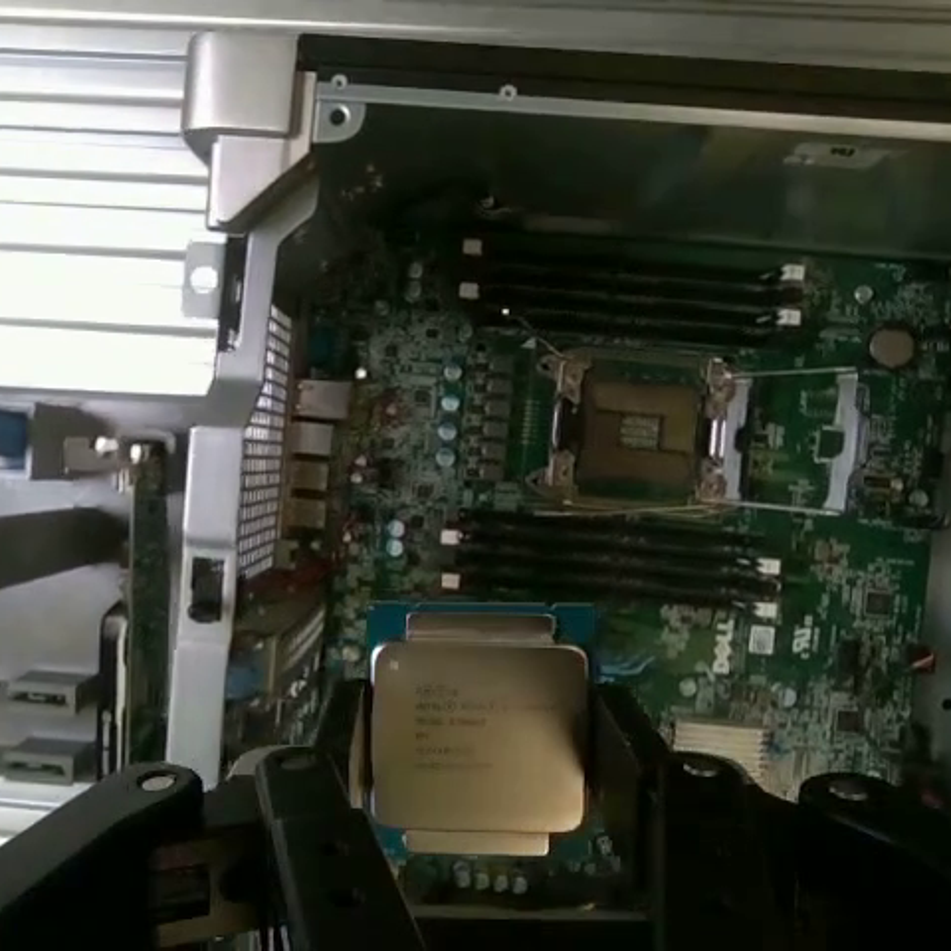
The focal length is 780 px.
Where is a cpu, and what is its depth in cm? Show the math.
Pixel: (478, 738)
Edges: (468, 854), (472, 613)
Apparent size = √((472 − 468)² + (854 − 613)²) = 241 px
Physical size ≈ 4.2 cm
Distance from the camera = focal length × physical size / apparent size = 780 × 4.2 / 241 = 13.6 cm
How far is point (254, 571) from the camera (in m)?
0.305
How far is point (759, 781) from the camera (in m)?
0.370
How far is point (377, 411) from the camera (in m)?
0.382
